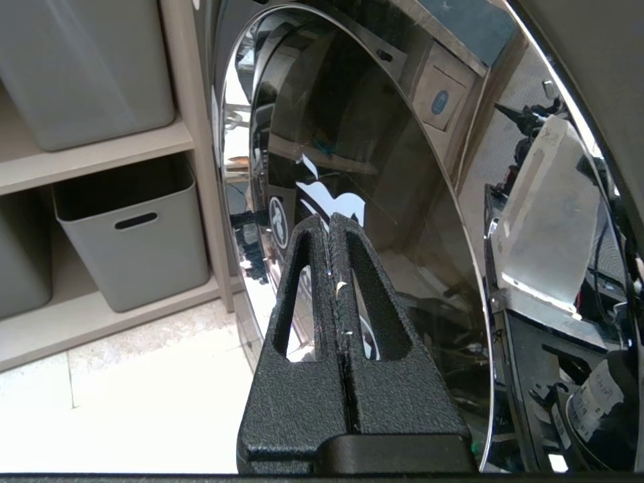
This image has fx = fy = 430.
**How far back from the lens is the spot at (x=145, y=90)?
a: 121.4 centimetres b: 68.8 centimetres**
b

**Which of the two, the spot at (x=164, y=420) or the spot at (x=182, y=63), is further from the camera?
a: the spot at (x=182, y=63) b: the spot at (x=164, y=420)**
b

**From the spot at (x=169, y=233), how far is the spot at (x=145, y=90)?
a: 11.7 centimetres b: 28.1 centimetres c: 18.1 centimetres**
b

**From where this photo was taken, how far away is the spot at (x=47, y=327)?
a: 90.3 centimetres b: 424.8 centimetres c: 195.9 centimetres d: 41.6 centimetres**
a

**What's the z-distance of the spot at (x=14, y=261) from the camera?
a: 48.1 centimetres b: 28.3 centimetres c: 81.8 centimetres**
c

